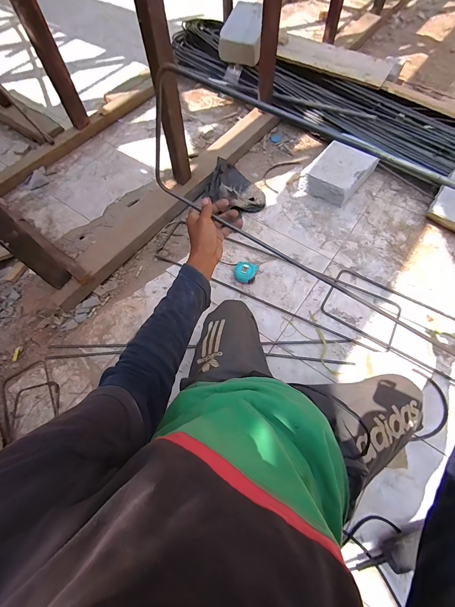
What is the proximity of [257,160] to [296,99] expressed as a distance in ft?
1.277

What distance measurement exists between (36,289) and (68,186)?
0.555 meters

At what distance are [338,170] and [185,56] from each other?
1255 millimetres

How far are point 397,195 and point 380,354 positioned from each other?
75.1cm

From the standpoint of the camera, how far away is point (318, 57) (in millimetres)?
1398

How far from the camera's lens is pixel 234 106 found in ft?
4.854

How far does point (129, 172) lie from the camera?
131.0cm

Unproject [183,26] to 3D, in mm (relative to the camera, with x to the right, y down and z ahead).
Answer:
(-256, -1630, 1592)

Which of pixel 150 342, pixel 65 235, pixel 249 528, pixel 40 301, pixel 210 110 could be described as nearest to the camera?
pixel 249 528

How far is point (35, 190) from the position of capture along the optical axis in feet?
4.106

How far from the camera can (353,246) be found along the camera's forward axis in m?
1.057

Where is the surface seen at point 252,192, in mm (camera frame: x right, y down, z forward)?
(110, -484, 1186)

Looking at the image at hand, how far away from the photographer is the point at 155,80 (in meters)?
0.818

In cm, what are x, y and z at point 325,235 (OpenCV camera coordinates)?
(39.1, -27.2, 108.3)

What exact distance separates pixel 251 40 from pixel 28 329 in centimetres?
160.6

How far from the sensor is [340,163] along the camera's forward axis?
1112 millimetres

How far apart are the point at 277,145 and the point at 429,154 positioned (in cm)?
64.5

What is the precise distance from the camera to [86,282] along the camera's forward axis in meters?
0.930

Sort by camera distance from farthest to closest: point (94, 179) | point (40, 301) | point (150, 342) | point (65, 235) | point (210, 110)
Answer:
point (210, 110)
point (94, 179)
point (65, 235)
point (40, 301)
point (150, 342)

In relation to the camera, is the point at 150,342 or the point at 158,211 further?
the point at 158,211

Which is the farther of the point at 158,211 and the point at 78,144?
the point at 78,144

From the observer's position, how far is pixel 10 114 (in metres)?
1.413

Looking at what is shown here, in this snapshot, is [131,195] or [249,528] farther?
[131,195]
